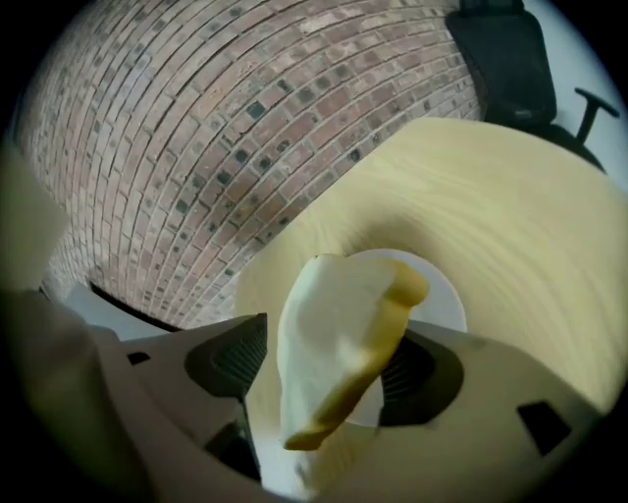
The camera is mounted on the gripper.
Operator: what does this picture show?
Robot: a wide-angle view of a gripper holding a whitish item with a yellow-brown edge over a light wood table, next to a brick wall.
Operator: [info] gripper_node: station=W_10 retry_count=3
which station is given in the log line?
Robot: the station is W_10.
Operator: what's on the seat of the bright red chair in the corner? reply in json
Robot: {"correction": "the chair is black, not bright red", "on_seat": "nothing that can be seen"}
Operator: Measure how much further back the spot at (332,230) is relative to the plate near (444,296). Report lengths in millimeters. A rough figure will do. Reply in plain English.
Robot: The spot at (332,230) is more remote from the camera than the plate near (444,296) by 143 millimeters.
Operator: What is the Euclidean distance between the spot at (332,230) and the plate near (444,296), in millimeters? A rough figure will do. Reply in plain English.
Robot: The direct distance between the spot at (332,230) and the plate near (444,296) works out to 174 millimeters.
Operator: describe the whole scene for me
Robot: a gripper is holding a pale, wedge-like item with a yellow-brown edge above a light wooden table. a round white plate or similar dish sits on the table behind it. there's a brick wall to the left and a black chair at the top right.
